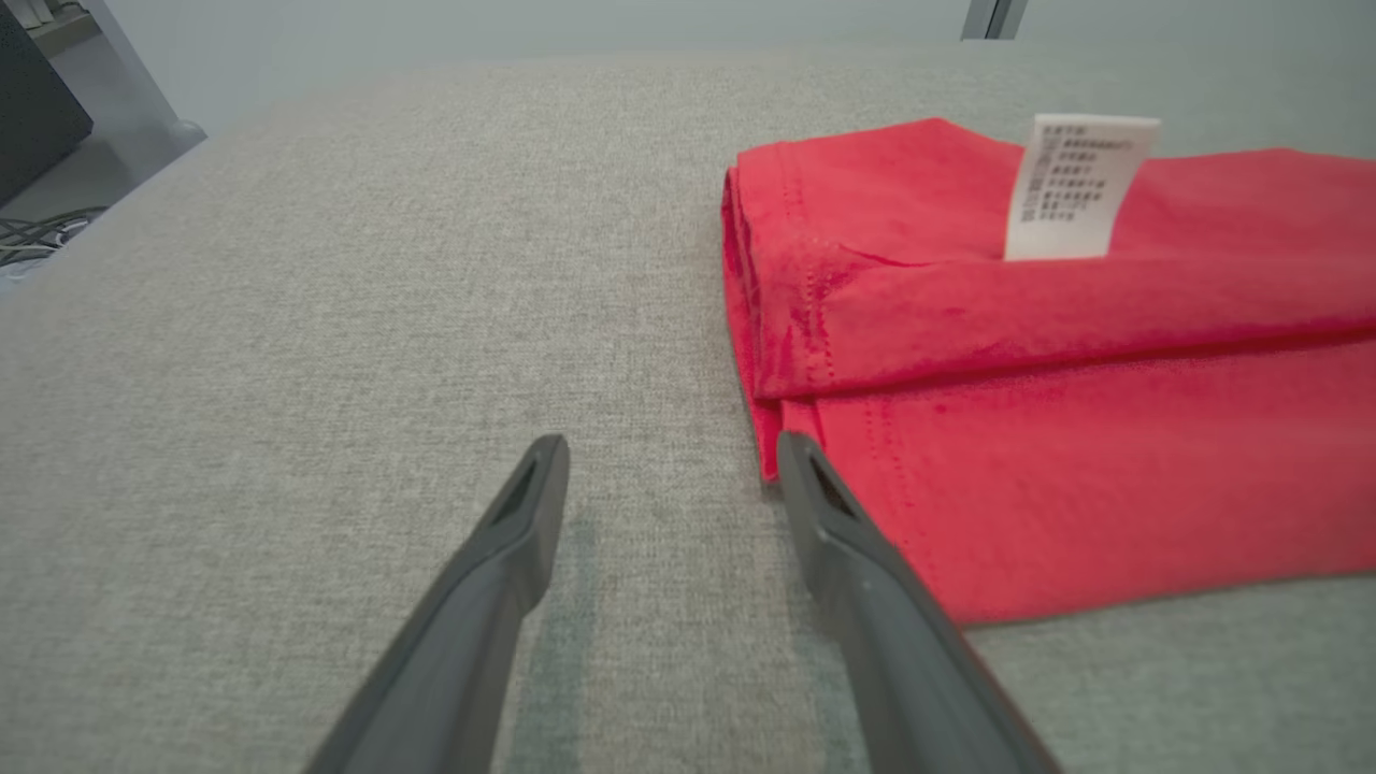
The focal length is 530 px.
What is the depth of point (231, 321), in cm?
16.6
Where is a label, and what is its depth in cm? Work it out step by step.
Position in the image: (1076, 187)
Edge pixels: (1061, 258), (1097, 115)
Size in pixels = √((1097 − 1061)² + (258 − 115)²) = 147 px
True size ≈ 3.4 cm
Distance = focal length × true size / size in pixels = 530 × 3.4 / 147 = 12.3 cm
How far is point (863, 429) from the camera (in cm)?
12.0
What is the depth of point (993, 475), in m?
0.113
